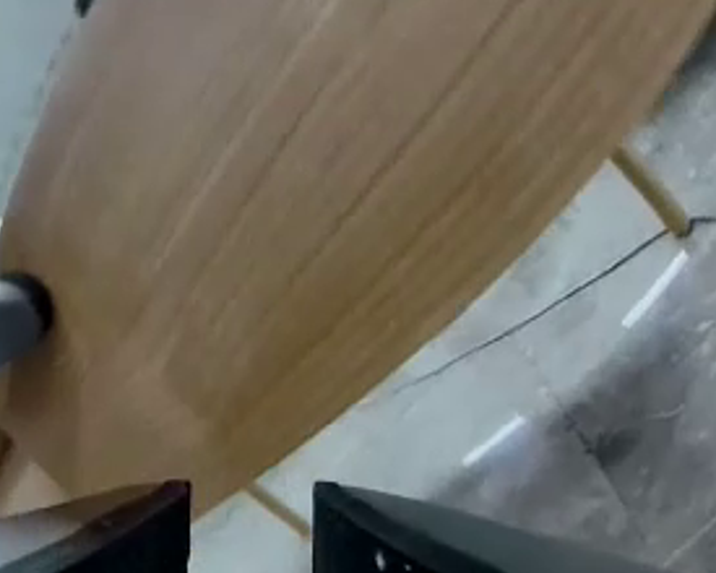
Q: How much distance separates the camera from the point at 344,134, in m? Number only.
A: 0.105
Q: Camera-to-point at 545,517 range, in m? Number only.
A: 0.423
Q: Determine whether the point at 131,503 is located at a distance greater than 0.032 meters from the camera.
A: Yep.
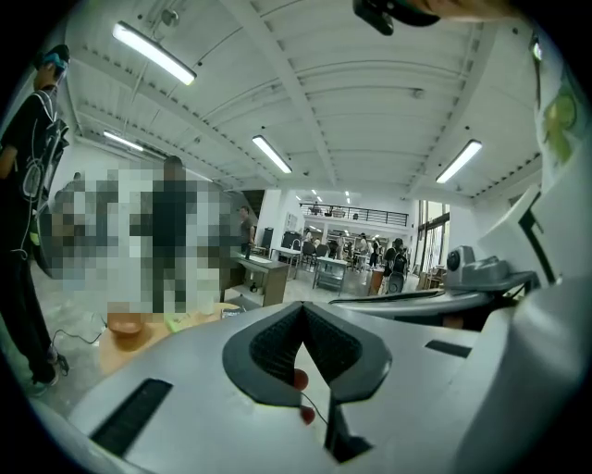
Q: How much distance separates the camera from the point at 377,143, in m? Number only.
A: 1.857
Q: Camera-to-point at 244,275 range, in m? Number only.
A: 2.062
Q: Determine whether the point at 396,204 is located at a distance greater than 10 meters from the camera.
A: Nope.
